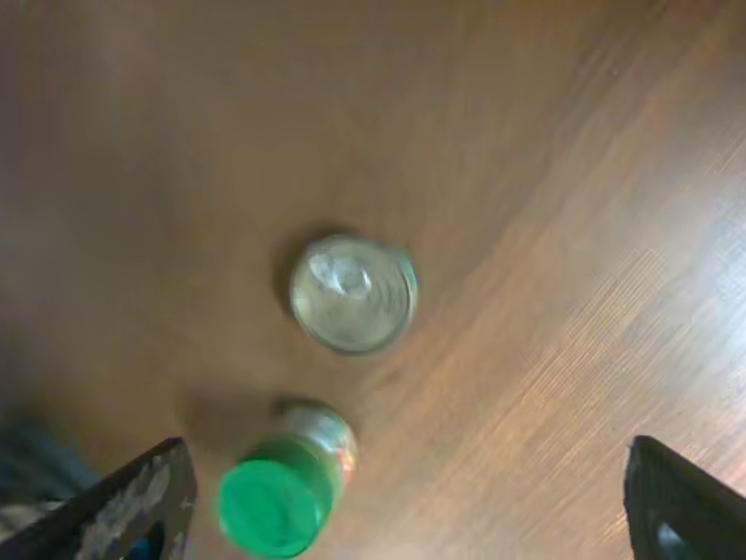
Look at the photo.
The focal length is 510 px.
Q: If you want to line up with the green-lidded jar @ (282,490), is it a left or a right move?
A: Left.
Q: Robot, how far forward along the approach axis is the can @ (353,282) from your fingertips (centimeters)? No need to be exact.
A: Approx. 21 cm.
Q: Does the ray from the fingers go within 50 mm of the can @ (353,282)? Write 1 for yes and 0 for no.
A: 0
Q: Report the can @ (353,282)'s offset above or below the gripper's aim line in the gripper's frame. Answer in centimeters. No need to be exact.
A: 6 cm down.
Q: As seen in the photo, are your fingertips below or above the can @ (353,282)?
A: Below.
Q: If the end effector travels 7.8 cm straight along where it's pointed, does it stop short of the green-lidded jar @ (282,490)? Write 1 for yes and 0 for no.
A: 1
